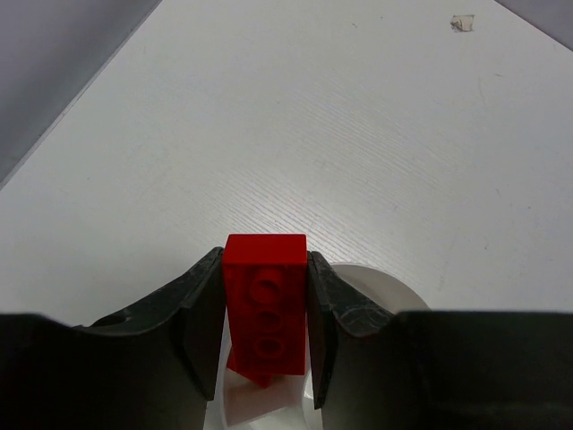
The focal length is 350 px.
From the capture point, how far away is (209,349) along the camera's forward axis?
0.106 meters

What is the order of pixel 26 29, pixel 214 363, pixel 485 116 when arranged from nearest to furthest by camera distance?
1. pixel 214 363
2. pixel 26 29
3. pixel 485 116

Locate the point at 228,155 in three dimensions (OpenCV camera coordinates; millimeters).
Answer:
(-47, -58, 325)

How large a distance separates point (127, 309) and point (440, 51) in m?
0.408

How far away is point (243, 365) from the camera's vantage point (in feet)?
0.518

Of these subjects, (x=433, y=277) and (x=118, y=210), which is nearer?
(x=118, y=210)

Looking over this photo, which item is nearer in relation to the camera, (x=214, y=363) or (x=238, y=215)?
(x=214, y=363)

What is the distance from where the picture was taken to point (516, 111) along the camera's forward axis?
0.370 m

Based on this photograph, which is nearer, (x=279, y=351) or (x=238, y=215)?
(x=279, y=351)

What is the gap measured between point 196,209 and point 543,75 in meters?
0.400

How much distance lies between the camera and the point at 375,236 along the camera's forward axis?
0.328 meters

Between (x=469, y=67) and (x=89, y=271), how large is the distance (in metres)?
0.425

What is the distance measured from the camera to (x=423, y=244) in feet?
1.091

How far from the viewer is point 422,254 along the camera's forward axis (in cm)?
33.1

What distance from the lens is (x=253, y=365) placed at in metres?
0.158

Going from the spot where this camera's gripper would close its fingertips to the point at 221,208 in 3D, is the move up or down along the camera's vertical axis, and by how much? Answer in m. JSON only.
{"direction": "up", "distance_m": 0.026}

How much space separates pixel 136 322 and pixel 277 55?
0.333 meters

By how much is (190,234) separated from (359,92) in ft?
0.709

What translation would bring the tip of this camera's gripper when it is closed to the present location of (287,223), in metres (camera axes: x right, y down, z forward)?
(0.013, -0.012, 0.171)

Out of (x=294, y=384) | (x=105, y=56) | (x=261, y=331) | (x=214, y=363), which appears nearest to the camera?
(x=214, y=363)

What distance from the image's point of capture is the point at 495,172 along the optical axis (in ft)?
1.165

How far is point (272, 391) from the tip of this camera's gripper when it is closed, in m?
0.115

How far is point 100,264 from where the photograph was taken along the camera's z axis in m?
0.294

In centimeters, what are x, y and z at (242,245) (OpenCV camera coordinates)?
(-1.5, 1.1, 14.0)

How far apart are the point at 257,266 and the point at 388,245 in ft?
0.739

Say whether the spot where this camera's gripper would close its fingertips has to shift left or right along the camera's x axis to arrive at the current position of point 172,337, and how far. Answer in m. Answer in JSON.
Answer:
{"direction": "left", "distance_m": 0.017}

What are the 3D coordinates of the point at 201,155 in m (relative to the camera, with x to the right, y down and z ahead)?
(-0.071, -0.058, 0.322)
